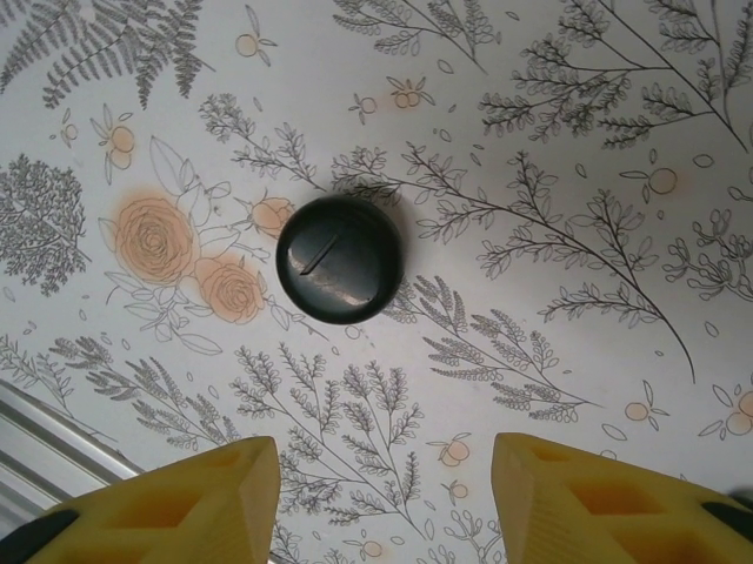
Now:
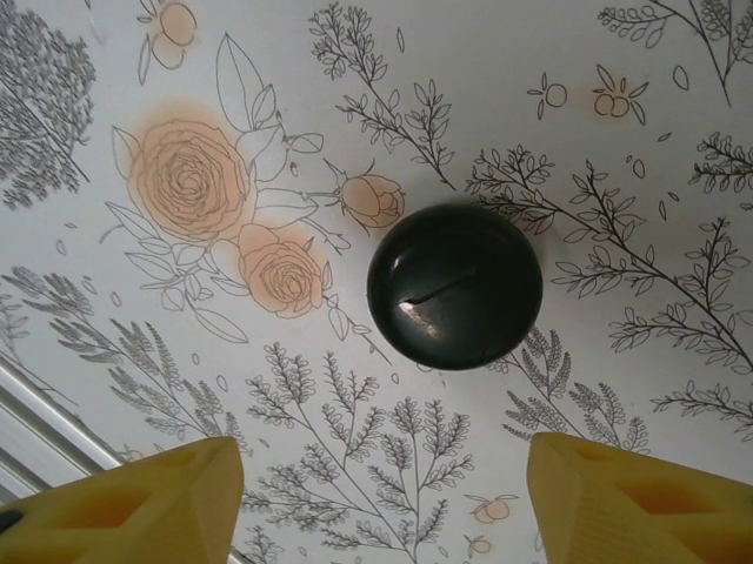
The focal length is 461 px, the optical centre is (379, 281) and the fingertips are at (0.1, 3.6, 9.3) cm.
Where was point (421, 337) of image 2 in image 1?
[323, 300]
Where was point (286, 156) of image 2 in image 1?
[210, 203]
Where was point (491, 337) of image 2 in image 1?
[373, 283]
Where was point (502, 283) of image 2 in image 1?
[363, 241]
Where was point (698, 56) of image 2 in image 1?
[449, 50]
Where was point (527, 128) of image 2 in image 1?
[358, 133]
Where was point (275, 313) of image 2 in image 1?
[235, 322]
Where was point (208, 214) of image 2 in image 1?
[171, 260]
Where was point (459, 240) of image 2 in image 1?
[322, 219]
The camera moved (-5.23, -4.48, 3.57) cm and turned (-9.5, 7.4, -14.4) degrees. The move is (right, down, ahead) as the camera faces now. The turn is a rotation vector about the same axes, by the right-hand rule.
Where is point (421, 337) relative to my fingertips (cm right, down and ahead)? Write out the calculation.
In image 1: (323, 300)
Lens distortion: small
Corrected for the turn = (323, 300) rotated by (9.5, -7.4, 14.4) degrees = (268, 201)
Shift in x = 268 - 421 = -153 px
Pixels from centre = 268 - 379 = -111 px
Depth = (focal length * move right - pixels from centre * move ahead) / shift = (461 * (-5.23) - (-111) * 3.57) / (-153) = (-2411.03 - (-396.27)) / (-153) = -2014.76 / (-153) = 13.2 cm
Right of the camera = (x - centre x) * depth / focal length = (421 - 379) * 13.2 / 461 = 1.2 cm
Down from the camera = (y - centre y) * depth / focal length = (337 - 281) * 13.2 / 461 = 1.6 cm
From the fingertips = (right, down, depth) - fingertips = (1.2, 1.6, 13.2) - (0.1, 3.6, 9.3) = (1.1, -2.0, 3.9) cm
Would the fingertips close on that exact spot? no
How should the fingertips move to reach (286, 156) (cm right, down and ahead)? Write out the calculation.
In image 1: (210, 203)
Lens distortion: small
Corrected for the turn = (210, 203) rotated by (9.5, -7.4, 14.4) degrees = (166, 62)
Shift in x = 166 - 286 = -120 px
Pixels from centre = 166 - 379 = -213 px
Depth = (focal length * move right - pixels from centre * move ahead) / shift = (461 * (-5.23) - (-213) * 3.57) / (-120) = (-2411.03 - (-760.41)) / (-120) = -1650.62 / (-120) = 13.8 cm
Right of the camera = (x - centre x) * depth / focal length = (286 - 379) * 13.8 / 461 = -2.8 cm
Down from the camera = (y - centre y) * depth / focal length = (156 - 281) * 13.8 / 461 = -3.7 cm
From the fingertips = (right, down, depth) - fingertips = (-2.8, -3.7, 13.8) - (0.1, 3.6, 9.3) = (-2.9, -7.3, 4.5) cm
Would the fingertips close on that exact spot? no
